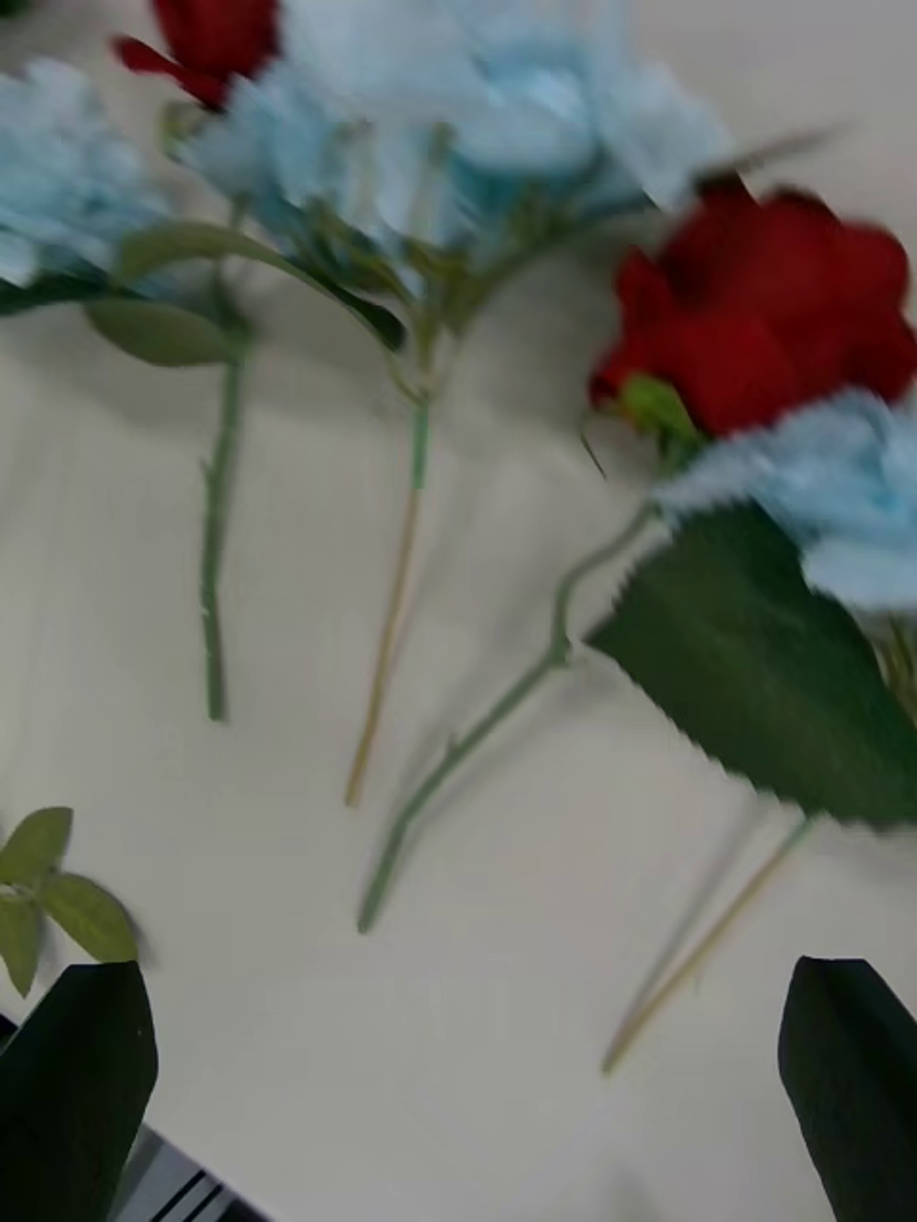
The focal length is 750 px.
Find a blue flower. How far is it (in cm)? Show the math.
Pixel: (65, 184)
Endpoints: (84, 79), (84, 264)
Size in pixels = 264 − 79 = 185 px
Actual size ≈ 6.7 cm
Distance from the camera = focal length × actual size / size in pixels = 750 × 6.7 / 185 = 27.2 cm
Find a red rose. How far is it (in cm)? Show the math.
Pixel: (740, 312)
Endpoints: (740, 430), (801, 194)
Size in pixels = √((801 − 740)² + (430 − 194)²) = 244 px
Actual size ≈ 5.7 cm
Distance from the camera = focal length × actual size / size in pixels = 750 × 5.7 / 244 = 17.5 cm
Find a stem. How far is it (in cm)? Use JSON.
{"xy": [705, 948], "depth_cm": 27.6}
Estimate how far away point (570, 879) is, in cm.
29.2
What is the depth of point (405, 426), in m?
0.29
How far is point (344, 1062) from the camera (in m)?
0.35
